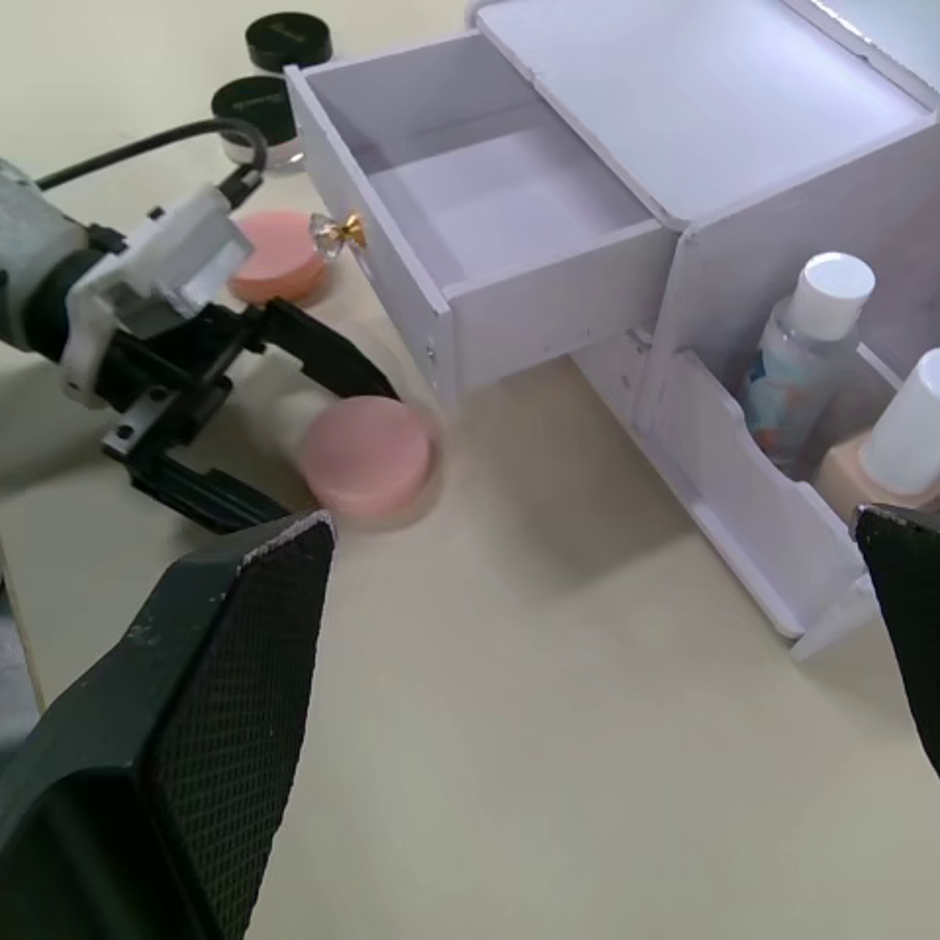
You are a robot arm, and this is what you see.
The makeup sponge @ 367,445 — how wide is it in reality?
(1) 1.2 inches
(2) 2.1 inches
2
